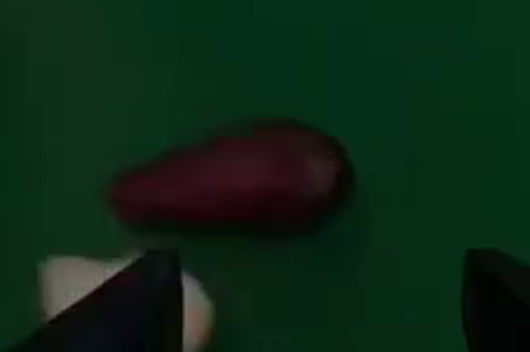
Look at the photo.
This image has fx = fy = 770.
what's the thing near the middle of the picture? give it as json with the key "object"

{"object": "dark reddish, eggplant-shaped thing"}

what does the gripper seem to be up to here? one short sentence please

it seems to be reaching toward some objects on a green surface, maybe to pick one up.

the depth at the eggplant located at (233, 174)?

The camera is 17 cm from the eggplant located at (233, 174).

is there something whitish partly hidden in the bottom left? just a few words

yes, there is

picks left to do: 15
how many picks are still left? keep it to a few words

15 picks left

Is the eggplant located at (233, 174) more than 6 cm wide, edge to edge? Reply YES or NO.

NO

